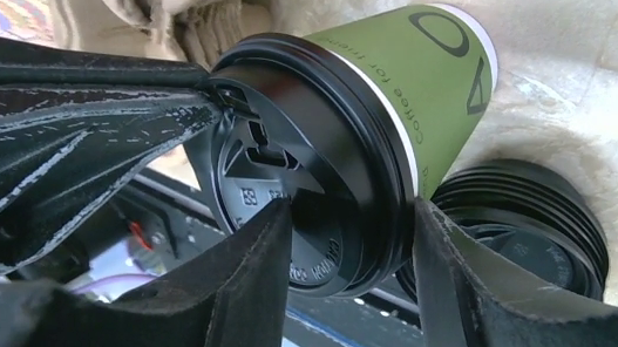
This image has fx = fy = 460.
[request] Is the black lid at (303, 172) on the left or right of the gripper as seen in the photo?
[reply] Hmm, left.
